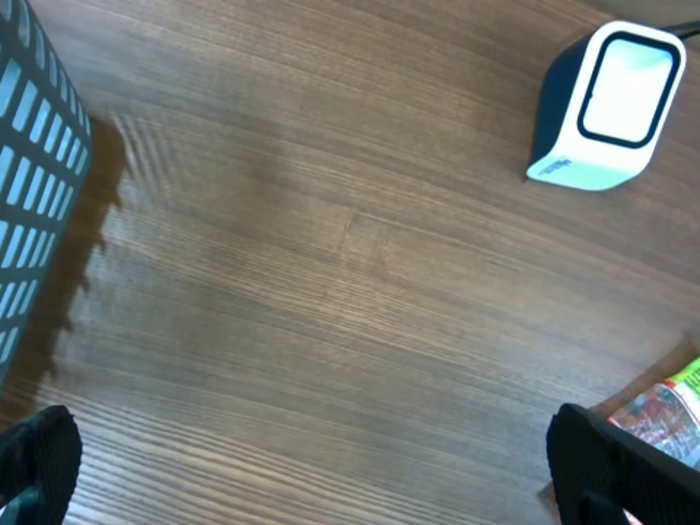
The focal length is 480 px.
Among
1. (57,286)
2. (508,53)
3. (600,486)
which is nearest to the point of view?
(600,486)

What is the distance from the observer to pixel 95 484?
367mm

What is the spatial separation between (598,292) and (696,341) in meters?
0.121

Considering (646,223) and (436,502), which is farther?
(646,223)

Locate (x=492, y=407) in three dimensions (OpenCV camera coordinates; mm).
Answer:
(130, 134, 445)

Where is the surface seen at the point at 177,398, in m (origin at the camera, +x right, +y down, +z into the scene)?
(-0.144, 0.114, 0.384)

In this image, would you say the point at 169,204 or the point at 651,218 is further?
the point at 651,218

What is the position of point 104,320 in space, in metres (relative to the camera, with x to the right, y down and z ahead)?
(-0.202, 0.047, 0.374)

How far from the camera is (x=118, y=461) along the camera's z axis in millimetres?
372

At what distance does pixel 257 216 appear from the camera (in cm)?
40.6

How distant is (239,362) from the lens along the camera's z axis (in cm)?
39.7

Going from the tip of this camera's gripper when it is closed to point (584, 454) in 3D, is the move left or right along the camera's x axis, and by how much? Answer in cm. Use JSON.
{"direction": "right", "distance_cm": 4.9}

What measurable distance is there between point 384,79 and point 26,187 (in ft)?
1.013

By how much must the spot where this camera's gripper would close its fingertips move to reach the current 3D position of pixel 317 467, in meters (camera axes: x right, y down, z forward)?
(-0.021, 0.143, 0.312)

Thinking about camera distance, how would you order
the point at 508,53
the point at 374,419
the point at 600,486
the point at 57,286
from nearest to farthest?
the point at 600,486, the point at 57,286, the point at 374,419, the point at 508,53

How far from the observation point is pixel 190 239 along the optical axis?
0.393 metres

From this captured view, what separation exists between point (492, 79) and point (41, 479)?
47.9 centimetres

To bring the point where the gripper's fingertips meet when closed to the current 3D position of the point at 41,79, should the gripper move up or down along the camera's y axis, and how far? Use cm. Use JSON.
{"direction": "up", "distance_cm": 13.2}

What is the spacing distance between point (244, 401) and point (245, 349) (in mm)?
44

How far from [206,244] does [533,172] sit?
1.005 ft

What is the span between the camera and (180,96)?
0.397 m

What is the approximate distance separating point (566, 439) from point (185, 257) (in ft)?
1.152

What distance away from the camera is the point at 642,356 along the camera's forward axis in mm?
483

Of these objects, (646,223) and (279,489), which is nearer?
(279,489)

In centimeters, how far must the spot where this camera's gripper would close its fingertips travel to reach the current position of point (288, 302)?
31.7

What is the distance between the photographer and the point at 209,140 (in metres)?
0.401

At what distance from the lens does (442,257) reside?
0.442m
